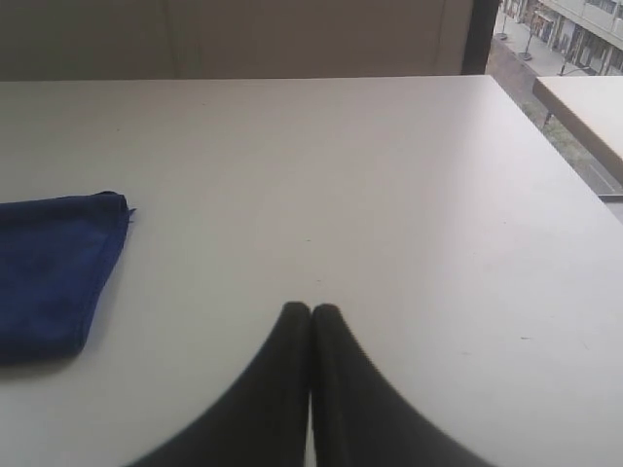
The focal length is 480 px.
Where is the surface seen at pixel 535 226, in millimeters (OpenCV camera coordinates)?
(190, 12, 407)

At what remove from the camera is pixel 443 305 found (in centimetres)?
33.6

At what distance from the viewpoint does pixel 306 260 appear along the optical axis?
0.38 m

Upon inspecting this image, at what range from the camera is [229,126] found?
586 mm

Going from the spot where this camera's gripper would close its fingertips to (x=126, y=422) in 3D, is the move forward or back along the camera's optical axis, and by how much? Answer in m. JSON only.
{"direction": "forward", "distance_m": 0.152}

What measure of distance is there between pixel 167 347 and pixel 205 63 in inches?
21.51

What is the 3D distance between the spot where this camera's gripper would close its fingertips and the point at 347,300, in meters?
0.23

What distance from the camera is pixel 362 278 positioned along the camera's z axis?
0.36 m

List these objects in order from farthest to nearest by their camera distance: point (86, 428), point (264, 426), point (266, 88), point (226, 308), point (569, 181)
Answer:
point (266, 88), point (569, 181), point (226, 308), point (86, 428), point (264, 426)

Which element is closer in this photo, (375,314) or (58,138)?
(375,314)

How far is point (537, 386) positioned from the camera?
11.09 inches

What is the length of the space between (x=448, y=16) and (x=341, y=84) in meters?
0.22

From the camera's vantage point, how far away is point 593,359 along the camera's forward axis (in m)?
0.30

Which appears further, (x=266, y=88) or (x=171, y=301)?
(x=266, y=88)

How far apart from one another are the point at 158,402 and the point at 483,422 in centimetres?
18.4

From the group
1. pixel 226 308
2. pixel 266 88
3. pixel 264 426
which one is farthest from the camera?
pixel 266 88

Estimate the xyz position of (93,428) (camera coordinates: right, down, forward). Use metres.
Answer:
(-0.121, 0.121, 0.270)

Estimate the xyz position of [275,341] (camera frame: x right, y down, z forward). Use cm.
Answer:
(-0.7, 2.6, 9.5)

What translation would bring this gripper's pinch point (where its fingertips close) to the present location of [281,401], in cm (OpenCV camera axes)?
(-0.4, -0.3, -4.6)

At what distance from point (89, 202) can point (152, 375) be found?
18.1 cm

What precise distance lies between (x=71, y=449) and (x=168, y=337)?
0.270 feet

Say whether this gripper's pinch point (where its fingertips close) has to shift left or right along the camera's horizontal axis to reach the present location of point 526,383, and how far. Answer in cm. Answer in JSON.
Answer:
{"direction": "right", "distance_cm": 12.7}

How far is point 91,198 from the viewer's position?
1.356 feet

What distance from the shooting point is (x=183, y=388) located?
0.946 ft

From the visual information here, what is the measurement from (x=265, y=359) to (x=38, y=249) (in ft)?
1.17

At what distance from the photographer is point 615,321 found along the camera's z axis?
12.61 inches

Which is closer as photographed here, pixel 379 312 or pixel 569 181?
pixel 379 312
